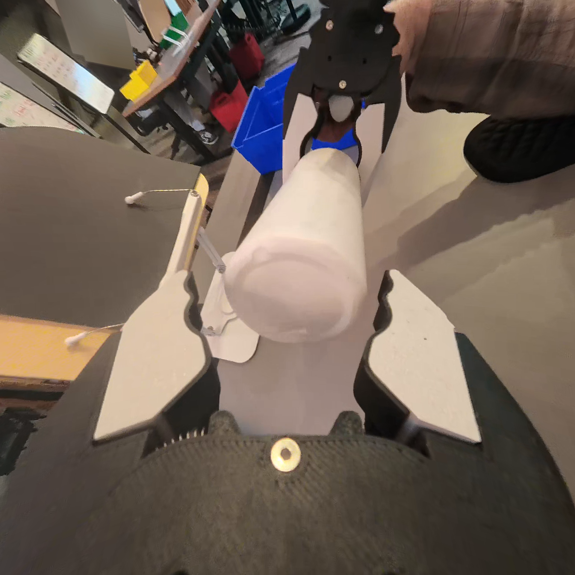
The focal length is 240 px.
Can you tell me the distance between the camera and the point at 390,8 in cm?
21.8

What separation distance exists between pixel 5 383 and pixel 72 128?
5.354 ft

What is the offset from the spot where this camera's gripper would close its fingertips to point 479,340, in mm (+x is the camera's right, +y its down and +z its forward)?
(213, 70, 126)

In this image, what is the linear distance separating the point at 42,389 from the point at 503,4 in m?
2.128

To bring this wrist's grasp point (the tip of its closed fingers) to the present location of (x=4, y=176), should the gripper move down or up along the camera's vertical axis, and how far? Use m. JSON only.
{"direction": "up", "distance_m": 0.139}

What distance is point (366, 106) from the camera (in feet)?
0.743

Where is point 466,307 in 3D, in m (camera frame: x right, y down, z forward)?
(0.213, 0.024, 0.287)

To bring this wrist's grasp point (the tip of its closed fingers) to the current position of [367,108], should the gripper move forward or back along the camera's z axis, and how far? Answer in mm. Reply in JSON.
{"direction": "forward", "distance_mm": 80}

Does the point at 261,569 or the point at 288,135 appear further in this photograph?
the point at 288,135

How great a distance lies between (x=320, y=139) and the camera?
0.923 feet

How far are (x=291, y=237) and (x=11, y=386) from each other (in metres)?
1.980

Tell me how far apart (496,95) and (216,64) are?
3.268 meters

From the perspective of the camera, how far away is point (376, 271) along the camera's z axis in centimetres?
36.1

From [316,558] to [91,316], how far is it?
331 mm

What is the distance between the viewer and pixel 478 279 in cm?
29.2

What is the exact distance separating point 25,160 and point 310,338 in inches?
18.80

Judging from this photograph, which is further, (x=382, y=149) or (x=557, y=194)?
(x=557, y=194)

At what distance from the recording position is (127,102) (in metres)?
2.161

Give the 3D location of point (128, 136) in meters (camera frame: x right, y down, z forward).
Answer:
(-0.950, -0.903, 1.444)

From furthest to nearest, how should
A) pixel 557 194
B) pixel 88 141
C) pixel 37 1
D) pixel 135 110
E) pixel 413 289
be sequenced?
pixel 37 1 > pixel 135 110 > pixel 88 141 > pixel 557 194 > pixel 413 289

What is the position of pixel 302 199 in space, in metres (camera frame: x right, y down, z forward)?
(0.008, -0.048, 0.130)

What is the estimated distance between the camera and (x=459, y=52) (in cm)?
23.7

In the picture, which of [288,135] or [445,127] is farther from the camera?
[445,127]

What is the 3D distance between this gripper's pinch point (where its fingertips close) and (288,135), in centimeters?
17.6

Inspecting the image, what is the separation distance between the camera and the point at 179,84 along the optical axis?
1961 mm

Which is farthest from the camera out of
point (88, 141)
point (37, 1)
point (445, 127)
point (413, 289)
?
point (37, 1)

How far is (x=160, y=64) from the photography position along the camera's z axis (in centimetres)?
215.9
